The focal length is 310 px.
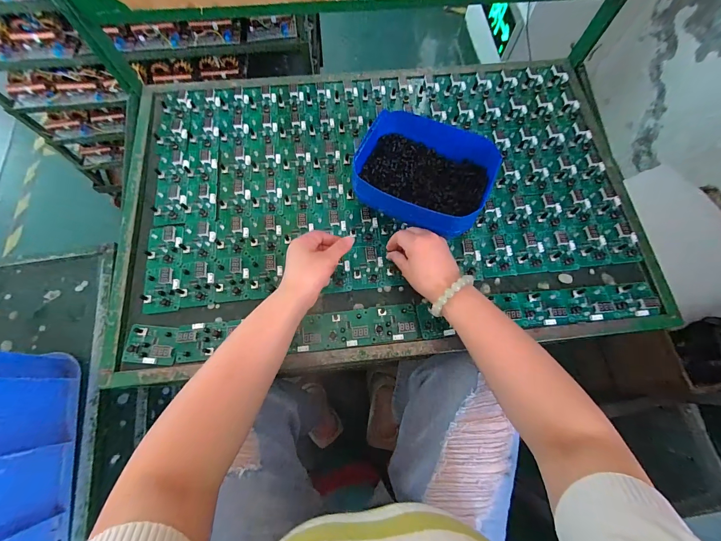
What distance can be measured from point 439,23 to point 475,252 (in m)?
1.69

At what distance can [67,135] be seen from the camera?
2.653 ft

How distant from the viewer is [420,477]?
0.42 metres

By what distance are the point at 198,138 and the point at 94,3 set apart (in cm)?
19.1

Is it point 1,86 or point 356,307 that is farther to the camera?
point 1,86

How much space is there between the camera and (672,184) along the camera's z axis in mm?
795

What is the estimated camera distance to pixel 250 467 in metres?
0.41

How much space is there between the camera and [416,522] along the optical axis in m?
0.25

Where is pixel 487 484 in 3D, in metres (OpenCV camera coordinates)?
(0.161, 0.271, 0.398)

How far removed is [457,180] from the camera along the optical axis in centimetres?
46.4

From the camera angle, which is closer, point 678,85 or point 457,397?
point 457,397

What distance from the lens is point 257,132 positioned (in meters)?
0.53

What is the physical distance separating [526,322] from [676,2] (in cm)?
111.5

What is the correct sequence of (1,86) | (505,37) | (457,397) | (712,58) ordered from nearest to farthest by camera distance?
(457,397) < (1,86) < (712,58) < (505,37)

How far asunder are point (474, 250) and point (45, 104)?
100.4 centimetres

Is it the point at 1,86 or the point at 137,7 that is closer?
the point at 137,7

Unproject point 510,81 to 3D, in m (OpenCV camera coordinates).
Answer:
(0.279, -0.352, 0.585)

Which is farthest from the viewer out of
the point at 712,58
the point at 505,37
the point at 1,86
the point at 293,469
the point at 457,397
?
the point at 505,37

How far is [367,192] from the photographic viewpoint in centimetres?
45.1

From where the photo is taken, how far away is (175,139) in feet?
1.70

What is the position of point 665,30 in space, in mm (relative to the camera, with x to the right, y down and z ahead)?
(868, -684, 893)

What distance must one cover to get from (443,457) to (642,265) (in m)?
0.40

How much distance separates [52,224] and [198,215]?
904 millimetres
